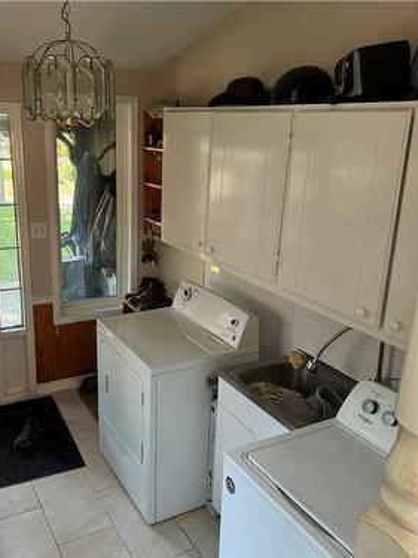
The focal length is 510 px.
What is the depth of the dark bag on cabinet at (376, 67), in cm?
175.6
